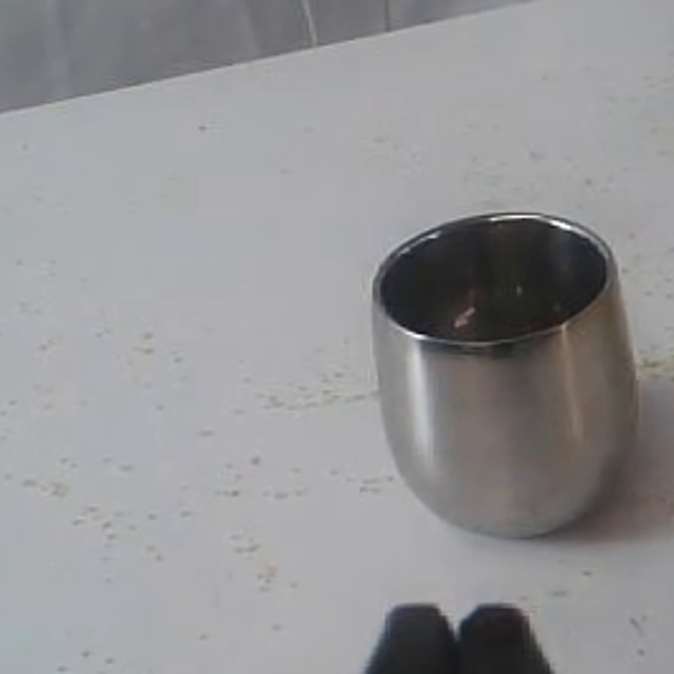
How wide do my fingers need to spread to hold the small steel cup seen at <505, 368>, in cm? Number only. 6.8
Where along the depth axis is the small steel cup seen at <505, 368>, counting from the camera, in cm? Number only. 30.8
